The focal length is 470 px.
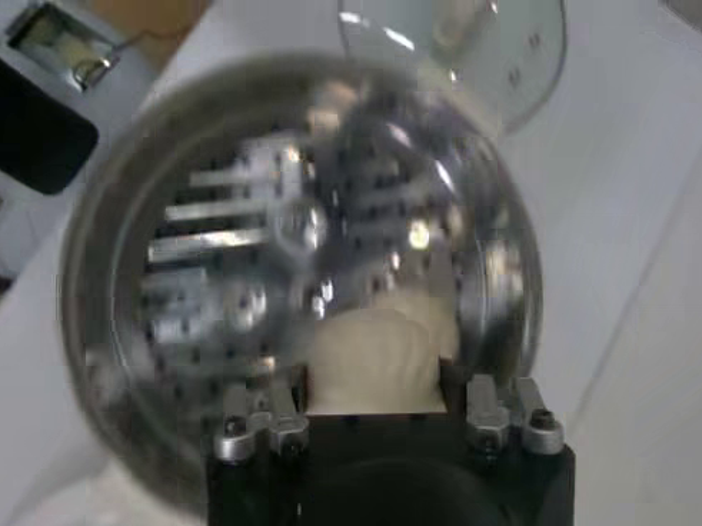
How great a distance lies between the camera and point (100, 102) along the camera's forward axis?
1.00 meters

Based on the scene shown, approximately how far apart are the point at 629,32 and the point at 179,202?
60.5 centimetres

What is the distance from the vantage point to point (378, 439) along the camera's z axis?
0.512 ft

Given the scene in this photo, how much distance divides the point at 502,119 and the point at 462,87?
0.06 m

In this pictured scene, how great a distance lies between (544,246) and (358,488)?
1.598 ft

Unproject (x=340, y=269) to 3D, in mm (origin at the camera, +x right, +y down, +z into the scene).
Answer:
(-8, 5, 365)

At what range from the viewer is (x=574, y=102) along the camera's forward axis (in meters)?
0.58

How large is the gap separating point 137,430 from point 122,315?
82 mm

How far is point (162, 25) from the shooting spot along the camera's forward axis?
3.938 feet

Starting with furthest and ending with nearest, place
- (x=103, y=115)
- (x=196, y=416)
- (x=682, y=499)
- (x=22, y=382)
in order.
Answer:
(x=103, y=115) > (x=682, y=499) > (x=22, y=382) > (x=196, y=416)

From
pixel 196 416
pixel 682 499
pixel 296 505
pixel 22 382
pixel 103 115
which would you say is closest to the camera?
pixel 296 505

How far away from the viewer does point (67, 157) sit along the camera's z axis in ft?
3.02

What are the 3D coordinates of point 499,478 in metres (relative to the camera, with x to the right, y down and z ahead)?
(0.044, 0.064, 0.138)

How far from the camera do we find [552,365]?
546mm

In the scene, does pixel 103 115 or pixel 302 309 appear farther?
pixel 103 115

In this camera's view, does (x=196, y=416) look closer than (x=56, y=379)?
Yes

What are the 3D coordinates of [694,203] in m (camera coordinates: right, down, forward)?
(0.443, -0.077, 0.592)

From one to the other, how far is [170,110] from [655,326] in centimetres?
58.9

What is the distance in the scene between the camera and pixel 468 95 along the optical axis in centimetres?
55.2

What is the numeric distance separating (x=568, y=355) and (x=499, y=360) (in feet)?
0.90

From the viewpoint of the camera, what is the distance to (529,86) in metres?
0.57

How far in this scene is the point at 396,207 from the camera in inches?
14.74

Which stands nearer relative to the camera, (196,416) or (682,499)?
(196,416)
